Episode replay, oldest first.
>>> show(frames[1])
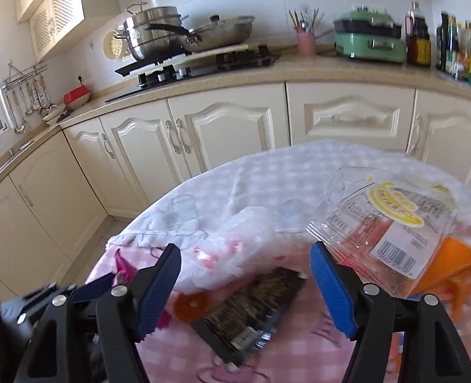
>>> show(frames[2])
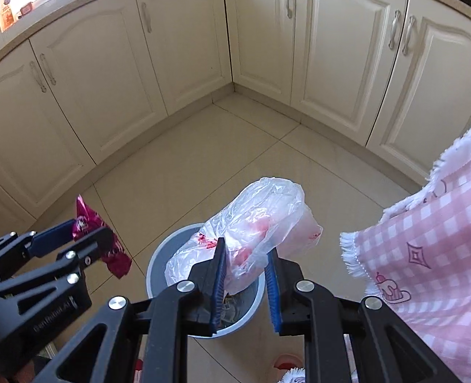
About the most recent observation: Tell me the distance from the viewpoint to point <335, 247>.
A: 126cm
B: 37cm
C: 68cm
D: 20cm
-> C: 68cm
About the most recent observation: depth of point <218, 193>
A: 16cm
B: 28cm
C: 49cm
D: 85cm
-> D: 85cm
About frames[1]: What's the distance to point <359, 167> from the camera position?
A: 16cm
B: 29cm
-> B: 29cm
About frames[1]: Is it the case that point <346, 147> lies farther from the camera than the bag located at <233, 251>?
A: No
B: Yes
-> B: Yes
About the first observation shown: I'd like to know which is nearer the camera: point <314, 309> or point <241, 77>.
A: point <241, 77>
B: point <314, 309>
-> B: point <314, 309>
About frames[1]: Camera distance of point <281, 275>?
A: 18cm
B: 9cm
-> A: 18cm
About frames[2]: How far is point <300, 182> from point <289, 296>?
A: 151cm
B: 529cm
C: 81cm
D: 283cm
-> C: 81cm
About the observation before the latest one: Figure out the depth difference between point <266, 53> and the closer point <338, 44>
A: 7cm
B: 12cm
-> B: 12cm
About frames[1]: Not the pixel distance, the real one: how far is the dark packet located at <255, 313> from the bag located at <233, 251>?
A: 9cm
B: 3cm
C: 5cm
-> C: 5cm
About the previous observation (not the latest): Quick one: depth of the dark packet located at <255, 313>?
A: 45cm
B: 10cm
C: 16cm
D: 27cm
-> C: 16cm
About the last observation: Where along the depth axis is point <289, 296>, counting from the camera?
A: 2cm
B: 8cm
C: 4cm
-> B: 8cm
